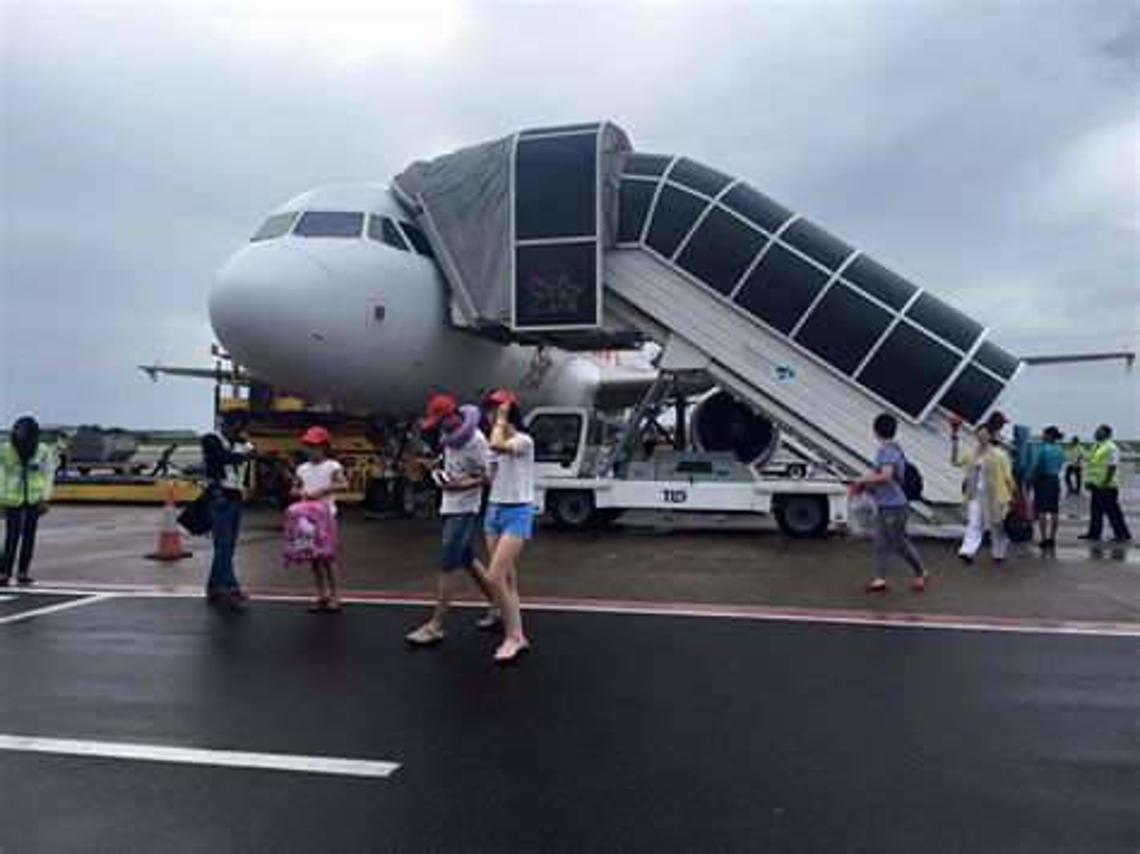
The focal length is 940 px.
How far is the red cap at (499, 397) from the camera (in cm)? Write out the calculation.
Endpoints: (485, 397), (517, 397)
Physical size ≈ 21.7 cm
Size in pixels = 517 − 485 = 32 px
Distance from the camera = focal length × physical size ÷ size in pixels = 940 × 21.7 ÷ 32 = 637.4 cm
